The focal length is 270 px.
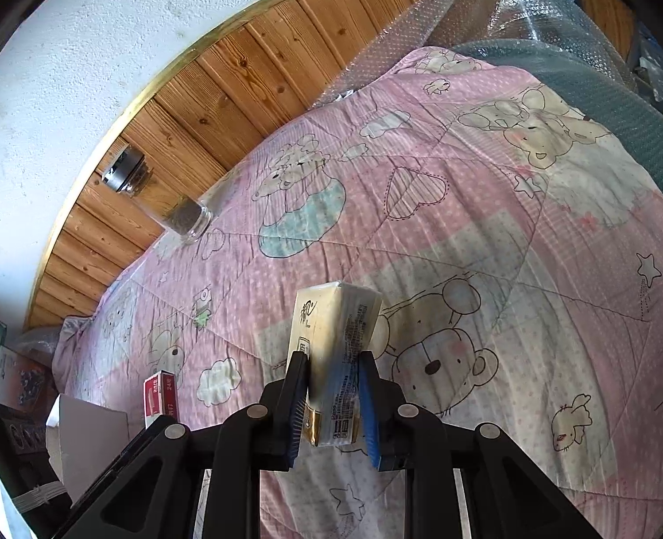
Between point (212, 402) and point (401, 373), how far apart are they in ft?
0.594

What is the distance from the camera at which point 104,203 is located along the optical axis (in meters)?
0.393

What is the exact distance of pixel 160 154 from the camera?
38.3cm

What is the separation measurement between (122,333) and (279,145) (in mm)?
450

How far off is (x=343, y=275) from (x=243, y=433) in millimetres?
166

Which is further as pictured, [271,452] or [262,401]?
[262,401]

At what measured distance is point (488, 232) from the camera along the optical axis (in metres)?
0.178

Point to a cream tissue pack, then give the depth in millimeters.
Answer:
[335,343], 108 millimeters

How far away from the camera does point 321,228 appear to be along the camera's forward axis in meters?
0.261

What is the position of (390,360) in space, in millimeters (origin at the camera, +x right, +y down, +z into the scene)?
(39, 59, 168)

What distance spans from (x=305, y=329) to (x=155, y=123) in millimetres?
452

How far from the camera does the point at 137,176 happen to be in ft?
0.943

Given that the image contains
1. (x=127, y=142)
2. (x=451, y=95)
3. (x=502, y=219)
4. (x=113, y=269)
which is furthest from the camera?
(x=113, y=269)

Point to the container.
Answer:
[87,436]

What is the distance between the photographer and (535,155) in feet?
0.603

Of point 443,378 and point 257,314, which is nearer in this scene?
point 443,378

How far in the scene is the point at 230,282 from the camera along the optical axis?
291 mm

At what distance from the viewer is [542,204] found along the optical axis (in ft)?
0.537

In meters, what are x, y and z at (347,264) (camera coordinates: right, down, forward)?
(0.013, -0.004, 0.225)
